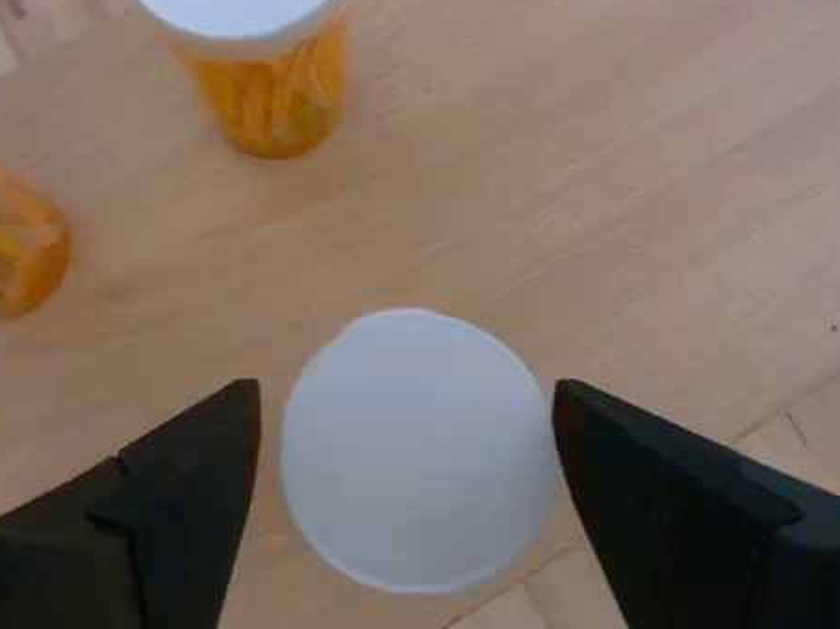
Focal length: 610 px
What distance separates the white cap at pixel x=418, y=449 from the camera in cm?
10
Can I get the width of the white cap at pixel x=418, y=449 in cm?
4
